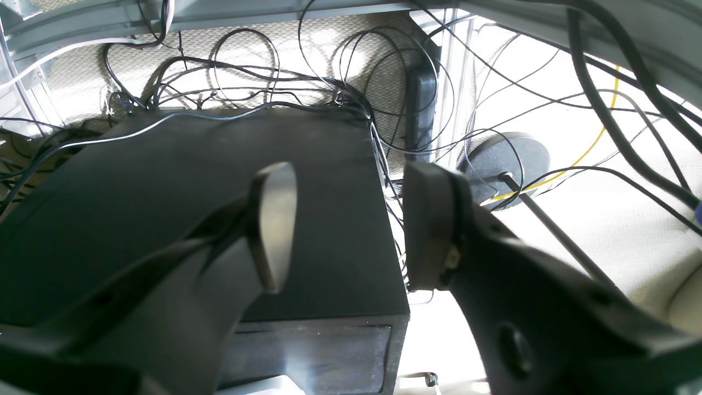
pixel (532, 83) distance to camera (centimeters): 63.4
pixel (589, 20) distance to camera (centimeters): 20.5
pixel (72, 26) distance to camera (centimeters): 47.3
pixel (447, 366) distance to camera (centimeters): 119.5
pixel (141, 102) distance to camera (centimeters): 59.9
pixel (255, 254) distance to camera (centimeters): 8.4
